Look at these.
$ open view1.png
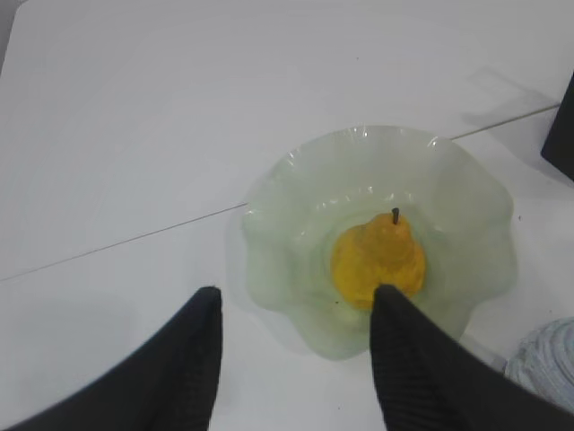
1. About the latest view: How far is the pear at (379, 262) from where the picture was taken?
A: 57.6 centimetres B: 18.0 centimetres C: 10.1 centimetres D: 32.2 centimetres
D: 32.2 centimetres
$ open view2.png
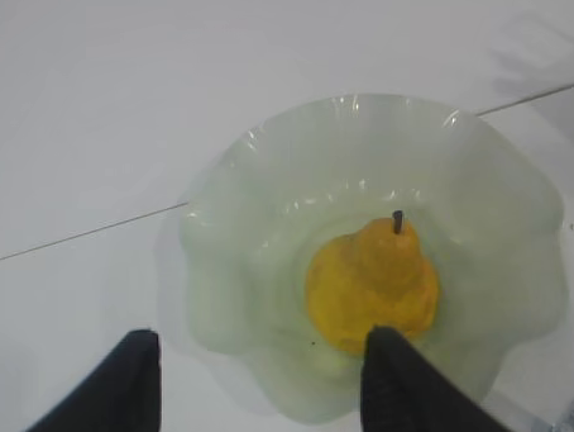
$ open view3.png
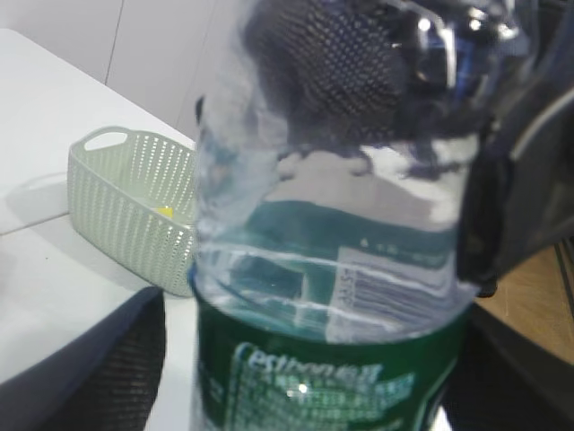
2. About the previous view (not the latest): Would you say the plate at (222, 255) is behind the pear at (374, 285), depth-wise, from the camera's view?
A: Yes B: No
A: Yes
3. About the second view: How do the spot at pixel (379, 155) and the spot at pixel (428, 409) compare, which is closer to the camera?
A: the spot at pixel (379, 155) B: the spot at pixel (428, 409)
B: the spot at pixel (428, 409)
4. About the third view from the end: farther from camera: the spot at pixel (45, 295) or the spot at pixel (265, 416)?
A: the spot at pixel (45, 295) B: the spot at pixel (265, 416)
A: the spot at pixel (45, 295)
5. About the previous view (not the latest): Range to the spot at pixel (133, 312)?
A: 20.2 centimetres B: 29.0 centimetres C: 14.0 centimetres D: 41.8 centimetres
D: 41.8 centimetres
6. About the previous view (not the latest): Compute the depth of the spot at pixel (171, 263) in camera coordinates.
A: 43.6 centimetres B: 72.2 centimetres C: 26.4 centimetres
A: 43.6 centimetres
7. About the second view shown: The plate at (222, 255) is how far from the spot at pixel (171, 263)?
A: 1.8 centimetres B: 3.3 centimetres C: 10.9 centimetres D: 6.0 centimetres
D: 6.0 centimetres
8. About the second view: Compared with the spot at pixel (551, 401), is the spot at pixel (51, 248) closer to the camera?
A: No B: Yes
A: No
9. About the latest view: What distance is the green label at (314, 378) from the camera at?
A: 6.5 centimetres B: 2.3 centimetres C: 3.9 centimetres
A: 6.5 centimetres
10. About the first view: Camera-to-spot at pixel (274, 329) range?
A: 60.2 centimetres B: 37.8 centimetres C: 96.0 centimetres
B: 37.8 centimetres
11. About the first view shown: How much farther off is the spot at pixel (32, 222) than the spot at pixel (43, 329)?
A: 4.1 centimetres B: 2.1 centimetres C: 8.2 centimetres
C: 8.2 centimetres
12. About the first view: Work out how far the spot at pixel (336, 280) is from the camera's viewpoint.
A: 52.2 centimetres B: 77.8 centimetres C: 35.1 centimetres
C: 35.1 centimetres
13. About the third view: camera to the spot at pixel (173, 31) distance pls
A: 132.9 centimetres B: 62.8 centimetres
A: 132.9 centimetres
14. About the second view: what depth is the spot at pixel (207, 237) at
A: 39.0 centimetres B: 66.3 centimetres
A: 39.0 centimetres
